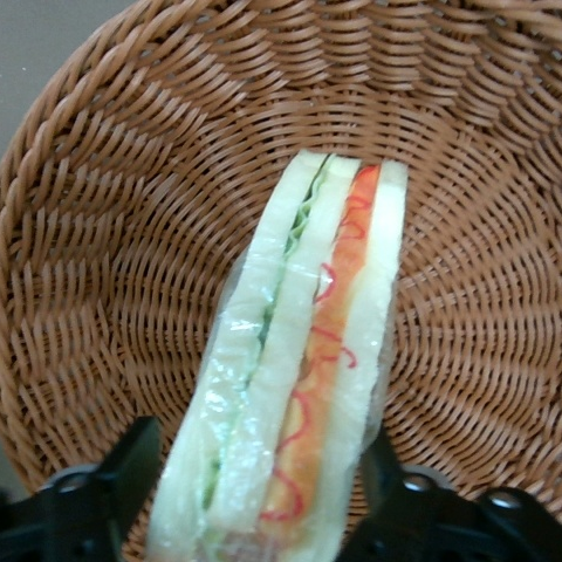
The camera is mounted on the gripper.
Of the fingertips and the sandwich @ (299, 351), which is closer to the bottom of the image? The fingertips
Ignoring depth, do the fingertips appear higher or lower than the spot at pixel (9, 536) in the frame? Higher
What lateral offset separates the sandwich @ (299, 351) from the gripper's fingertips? Right 1.3 centimeters
